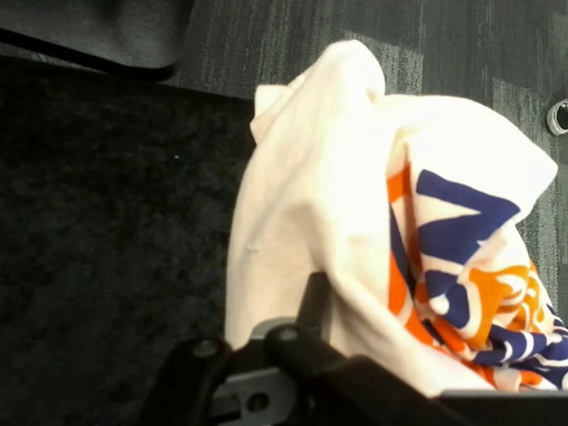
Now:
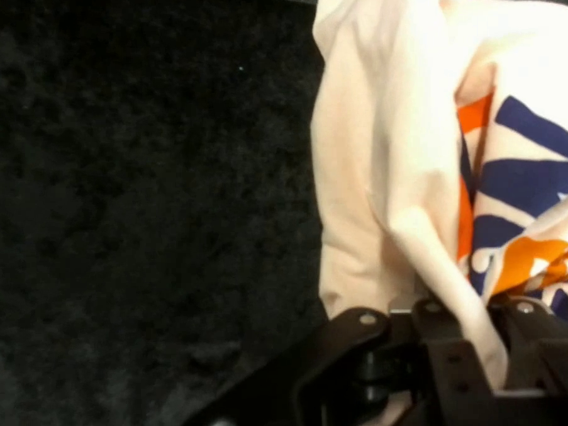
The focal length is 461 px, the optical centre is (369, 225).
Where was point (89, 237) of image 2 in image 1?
[13, 328]
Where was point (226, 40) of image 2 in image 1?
[161, 131]
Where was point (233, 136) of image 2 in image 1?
[168, 221]
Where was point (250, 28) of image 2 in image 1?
[185, 120]
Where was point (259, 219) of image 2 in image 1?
[194, 299]
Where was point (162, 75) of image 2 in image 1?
[97, 164]
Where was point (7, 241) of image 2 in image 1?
out of view
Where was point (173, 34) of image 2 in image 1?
[109, 126]
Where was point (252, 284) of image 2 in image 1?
hidden
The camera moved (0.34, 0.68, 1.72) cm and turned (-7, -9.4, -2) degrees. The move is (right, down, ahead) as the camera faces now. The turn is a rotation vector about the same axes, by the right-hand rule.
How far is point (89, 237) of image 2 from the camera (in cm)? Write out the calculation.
Same point in image 1: (13, 328)
Lens distortion: small
Without the rotation = (13, 328) rotated by (7, 9.4, 2) degrees = (124, 253)
Shift in x = 124 - 89 = 35 px
Pixels from centre = 124 - 369 = -245 px
Depth = (focal length · move right - pixels from centre · move ahead) / shift = (461 · 0.34 - (-245) · 1.72) / 35 = (156.74 - (-421.4)) / 35 = 578.14 / 35 = 16.5 cm
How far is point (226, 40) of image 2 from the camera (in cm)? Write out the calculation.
Same point in image 1: (161, 131)
Lens distortion: small
Without the rotation = (161, 131) rotated by (7, 9.4, 2) degrees = (246, 72)
Shift in y = 72 - 40 = 32 px
Pixels from centre = 72 - 225 = -153 px
Depth = (focal length · move down - pixels from centre · move ahead) / shift = (461 · 0.68 - (-153) · 1.72) / 32 = (313.48 - (-263.16)) / 32 = 576.64 / 32 = 18.0 cm
